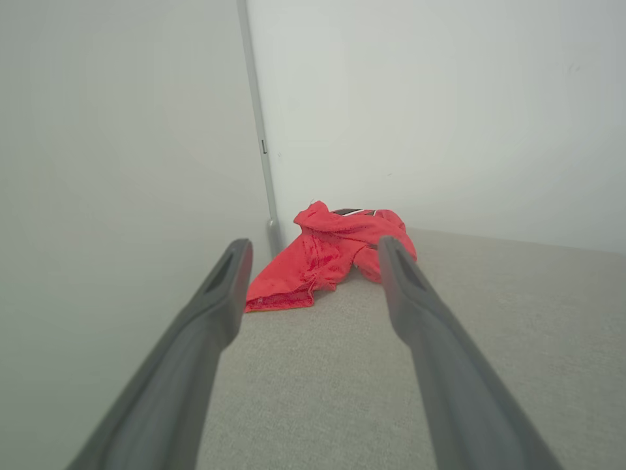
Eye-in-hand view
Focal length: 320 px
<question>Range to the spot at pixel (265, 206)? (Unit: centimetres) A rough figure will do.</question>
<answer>88 cm</answer>
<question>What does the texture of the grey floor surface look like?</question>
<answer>Finely speckled</answer>
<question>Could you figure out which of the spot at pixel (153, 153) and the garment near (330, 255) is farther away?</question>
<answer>the spot at pixel (153, 153)</answer>
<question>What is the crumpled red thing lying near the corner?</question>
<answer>It is a crumpled piece of red fabric, likely a garment.</answer>
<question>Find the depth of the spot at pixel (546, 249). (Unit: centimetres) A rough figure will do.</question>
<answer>42 cm</answer>
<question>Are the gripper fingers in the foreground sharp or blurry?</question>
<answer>Somewhat blurry</answer>
